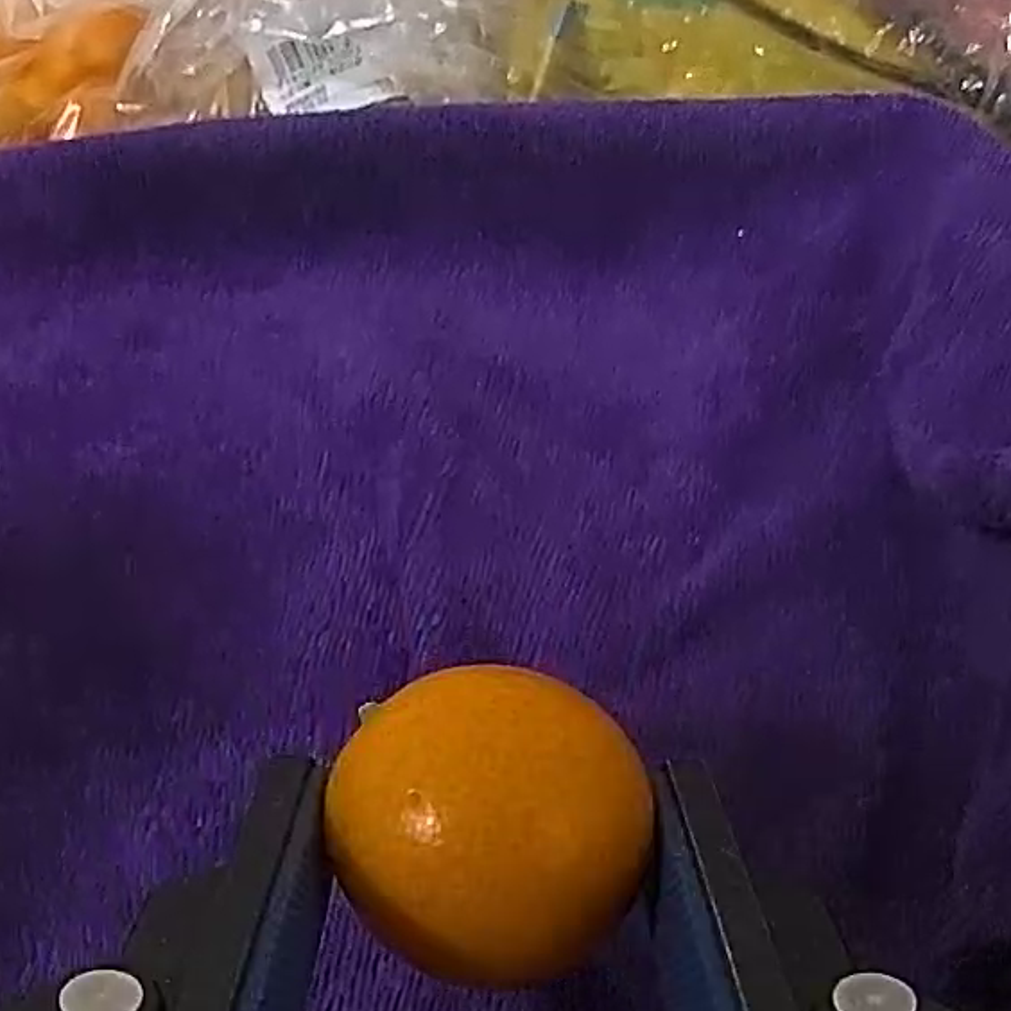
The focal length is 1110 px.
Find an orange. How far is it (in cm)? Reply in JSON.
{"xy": [490, 807], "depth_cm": 10.2}
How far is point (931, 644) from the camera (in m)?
0.154
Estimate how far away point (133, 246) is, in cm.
23.5
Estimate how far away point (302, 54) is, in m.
0.246
